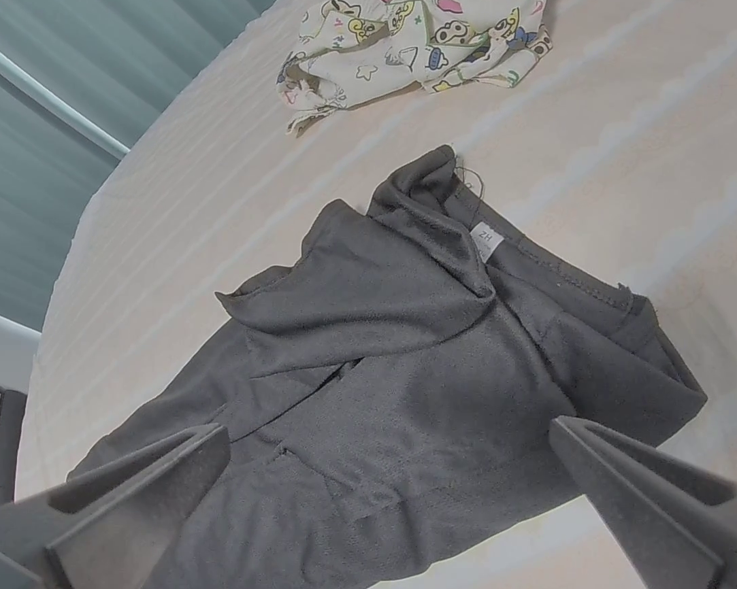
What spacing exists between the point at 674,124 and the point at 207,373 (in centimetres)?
38.5

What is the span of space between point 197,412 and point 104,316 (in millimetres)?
418

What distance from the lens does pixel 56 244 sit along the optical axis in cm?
154.5

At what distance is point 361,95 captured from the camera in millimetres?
312

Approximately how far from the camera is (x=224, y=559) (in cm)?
21.0

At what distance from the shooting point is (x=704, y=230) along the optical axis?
134 mm

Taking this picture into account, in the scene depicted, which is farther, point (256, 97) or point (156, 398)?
point (256, 97)

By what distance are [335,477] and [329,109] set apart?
35.0cm

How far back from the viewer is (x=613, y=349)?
0.136m

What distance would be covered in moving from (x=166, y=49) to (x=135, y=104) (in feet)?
0.904

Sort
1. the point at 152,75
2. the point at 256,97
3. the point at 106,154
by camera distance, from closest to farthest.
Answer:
1. the point at 256,97
2. the point at 152,75
3. the point at 106,154

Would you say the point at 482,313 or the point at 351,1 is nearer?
the point at 482,313

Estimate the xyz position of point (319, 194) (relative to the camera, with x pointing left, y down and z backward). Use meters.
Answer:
(0.045, -0.090, -0.313)

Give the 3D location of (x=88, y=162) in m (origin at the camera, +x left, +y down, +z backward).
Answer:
(1.313, -0.577, -1.312)

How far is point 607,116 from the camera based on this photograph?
0.184 meters

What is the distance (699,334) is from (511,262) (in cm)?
10.4

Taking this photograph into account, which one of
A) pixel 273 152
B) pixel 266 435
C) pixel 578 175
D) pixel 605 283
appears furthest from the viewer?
pixel 273 152

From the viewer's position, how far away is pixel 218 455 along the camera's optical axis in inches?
3.53

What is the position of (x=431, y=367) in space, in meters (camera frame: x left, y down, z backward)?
(-0.033, 0.039, -0.184)

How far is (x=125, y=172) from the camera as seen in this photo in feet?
3.166

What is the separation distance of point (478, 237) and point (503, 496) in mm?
141

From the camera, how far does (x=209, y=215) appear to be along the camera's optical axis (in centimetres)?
43.2

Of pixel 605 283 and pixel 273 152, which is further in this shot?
pixel 273 152
